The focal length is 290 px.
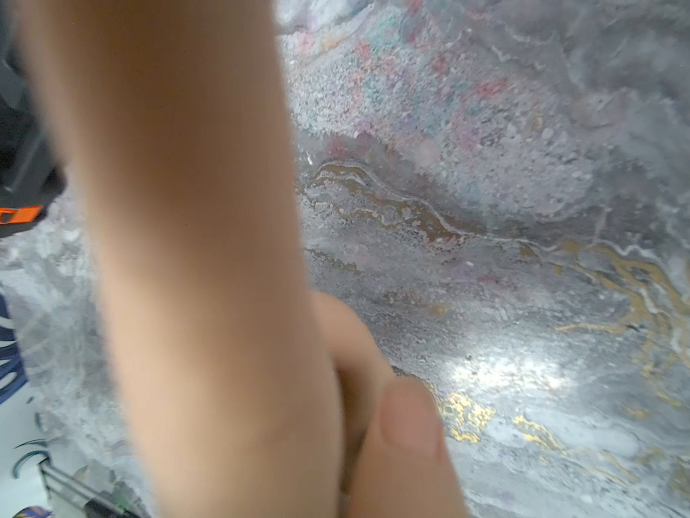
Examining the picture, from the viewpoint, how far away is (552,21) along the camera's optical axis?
0.125 metres

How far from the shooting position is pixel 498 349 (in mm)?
153

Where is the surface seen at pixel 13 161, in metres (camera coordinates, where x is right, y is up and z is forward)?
(-0.321, 0.088, 0.243)

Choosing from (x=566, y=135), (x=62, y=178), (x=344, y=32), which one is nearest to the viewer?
(x=566, y=135)

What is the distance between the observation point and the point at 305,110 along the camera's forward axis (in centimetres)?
17.0

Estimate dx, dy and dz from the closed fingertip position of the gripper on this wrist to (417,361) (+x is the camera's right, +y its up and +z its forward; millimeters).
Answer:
(50, -5, 74)

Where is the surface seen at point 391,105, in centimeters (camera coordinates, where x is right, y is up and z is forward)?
(2.3, 7.4, 15.2)

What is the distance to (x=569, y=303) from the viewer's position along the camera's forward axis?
13.9 cm

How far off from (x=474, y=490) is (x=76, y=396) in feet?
1.638

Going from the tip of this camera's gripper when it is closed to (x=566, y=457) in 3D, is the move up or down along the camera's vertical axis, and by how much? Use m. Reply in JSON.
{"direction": "down", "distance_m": 0.038}

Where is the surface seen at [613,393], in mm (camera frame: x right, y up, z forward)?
(113, -54, 139)

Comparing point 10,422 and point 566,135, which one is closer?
point 566,135

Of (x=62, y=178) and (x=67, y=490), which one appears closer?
(x=62, y=178)

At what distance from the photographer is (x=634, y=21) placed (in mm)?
117

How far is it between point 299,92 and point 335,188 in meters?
0.058

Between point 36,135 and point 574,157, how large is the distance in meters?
0.384

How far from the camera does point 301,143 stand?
17.5cm

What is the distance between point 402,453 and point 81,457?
0.590 meters

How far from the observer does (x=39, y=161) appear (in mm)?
242

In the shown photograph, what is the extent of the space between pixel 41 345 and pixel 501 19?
2.114 ft

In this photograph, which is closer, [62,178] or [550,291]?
[550,291]

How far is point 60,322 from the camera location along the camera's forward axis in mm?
356

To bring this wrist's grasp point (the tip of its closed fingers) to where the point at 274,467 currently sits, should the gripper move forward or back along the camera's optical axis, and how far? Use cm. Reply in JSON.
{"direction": "back", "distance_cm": 4.2}

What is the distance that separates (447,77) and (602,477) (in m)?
0.183

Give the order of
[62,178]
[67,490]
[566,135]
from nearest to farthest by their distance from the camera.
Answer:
1. [566,135]
2. [62,178]
3. [67,490]

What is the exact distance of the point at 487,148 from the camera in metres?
0.140

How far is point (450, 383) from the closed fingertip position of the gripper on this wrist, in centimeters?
9.6
